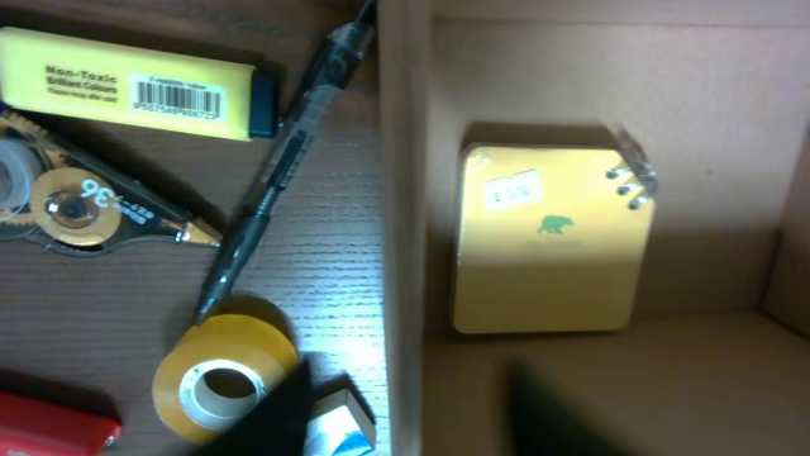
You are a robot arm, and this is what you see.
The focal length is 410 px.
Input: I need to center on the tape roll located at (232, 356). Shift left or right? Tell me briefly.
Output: Relative to my fingers, the tape roll located at (232, 356) is on my left.
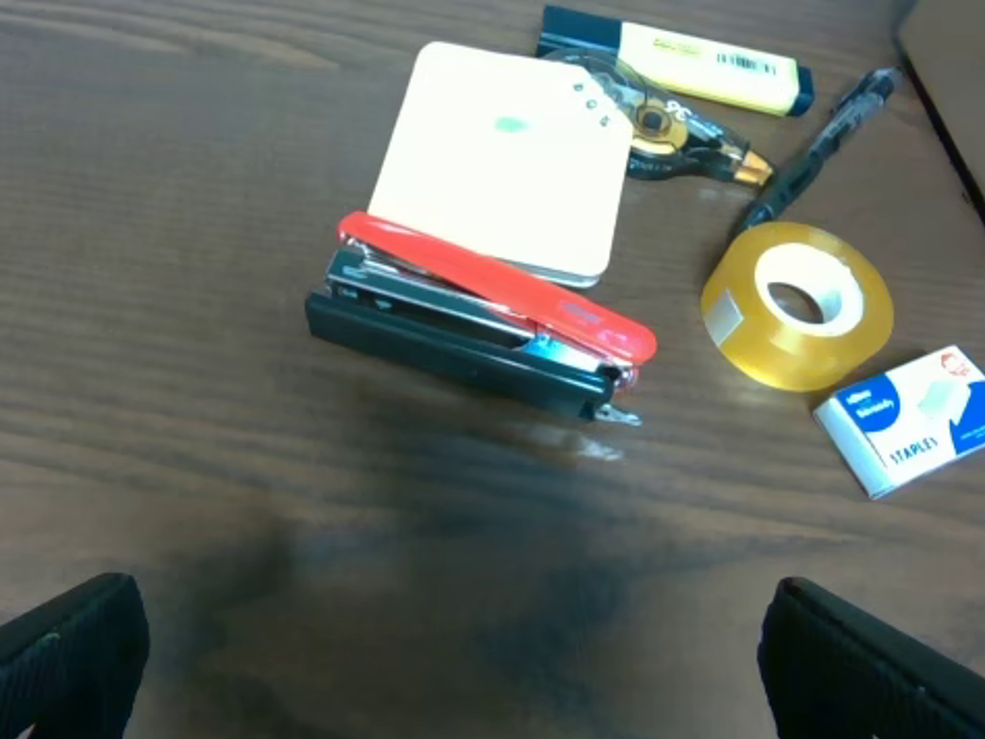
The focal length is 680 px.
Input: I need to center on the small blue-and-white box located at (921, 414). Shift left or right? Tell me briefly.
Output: Relative to my fingers, the small blue-and-white box located at (921, 414) is on my right.
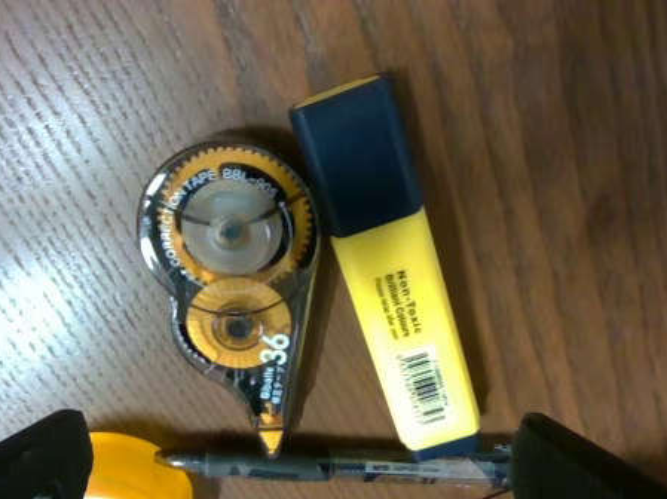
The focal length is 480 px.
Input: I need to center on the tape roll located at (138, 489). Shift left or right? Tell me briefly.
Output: Relative to my fingers, the tape roll located at (138, 489) is on my left.
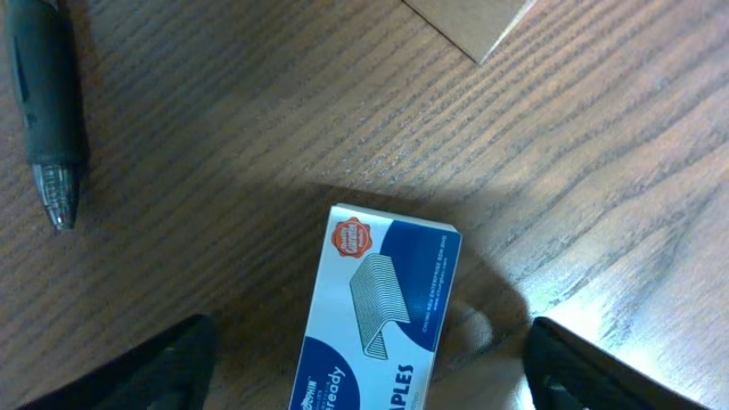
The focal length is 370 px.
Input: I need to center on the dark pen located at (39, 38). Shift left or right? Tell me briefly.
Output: Relative to my fingers, the dark pen located at (39, 38) is on my left.
